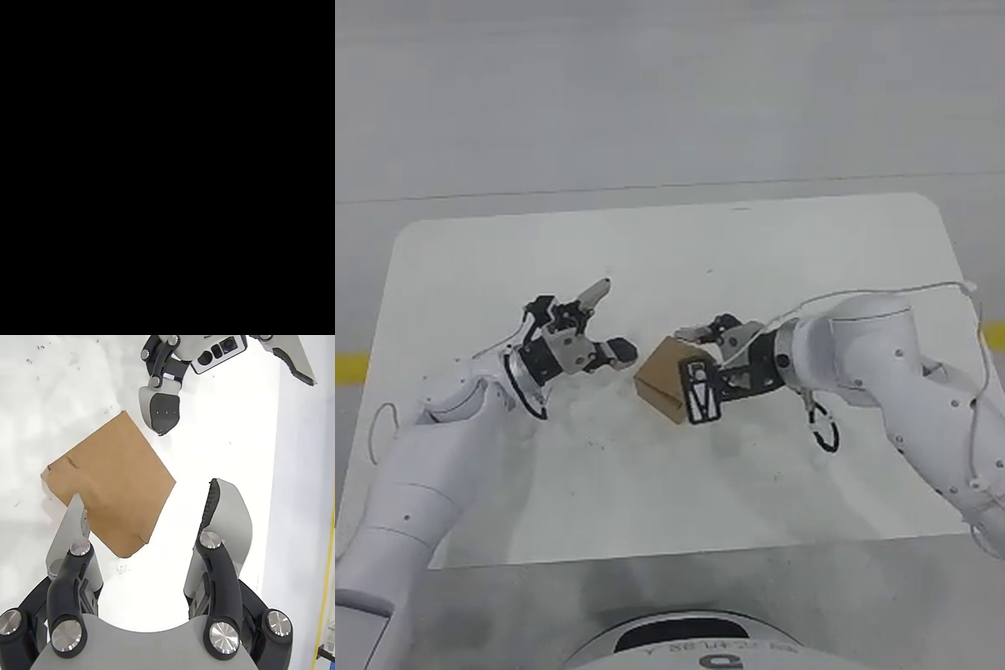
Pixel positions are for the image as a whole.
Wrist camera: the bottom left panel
**Question:** From this vantage point, how far off is the surface at (132, 577)? Tell me briefly.
**Answer:** That's 28.3 centimeters.

**Question:** From the camera's viewpoint, is the surface at (289, 533) closer in than the surface at (173, 376)?
**Answer:** no

**Question:** Using depth, how far is the surface at (289, 533) from the surface at (173, 376)? Tell me briefly.
**Answer:** Somewhere around 198.7 centimeters.

**Question:** Kindly provide the distance between the surface at (132, 577) and the surface at (311, 584). Tell me briefly.
**Answer:** About 248.8 centimeters, straight-line.

**Question:** The surface at (241, 408) is how far from the camera? Tell me briefly.
**Answer:** Its depth is about 39.0 centimeters.

**Question:** At what distance from the camera does the surface at (67, 389) appear? Tell me briefly.
**Answer:** 22.7 centimeters.

